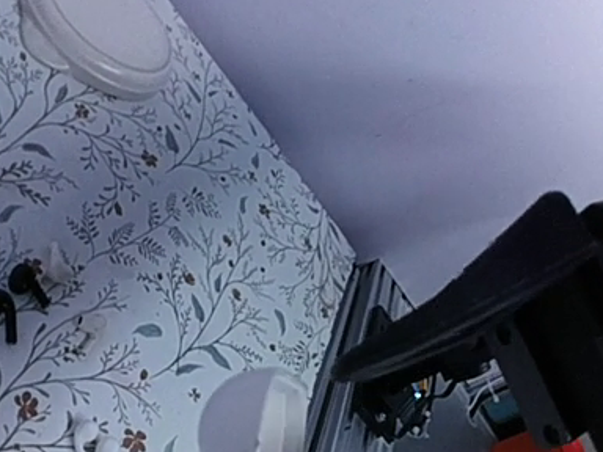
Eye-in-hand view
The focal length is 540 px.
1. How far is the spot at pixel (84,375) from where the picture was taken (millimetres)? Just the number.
292
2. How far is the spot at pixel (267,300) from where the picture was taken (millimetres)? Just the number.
500
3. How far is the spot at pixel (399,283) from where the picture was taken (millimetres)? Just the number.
800
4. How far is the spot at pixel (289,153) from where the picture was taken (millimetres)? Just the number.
758
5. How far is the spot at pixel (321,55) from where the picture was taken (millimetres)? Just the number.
694
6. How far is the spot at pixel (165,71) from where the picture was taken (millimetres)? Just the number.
504
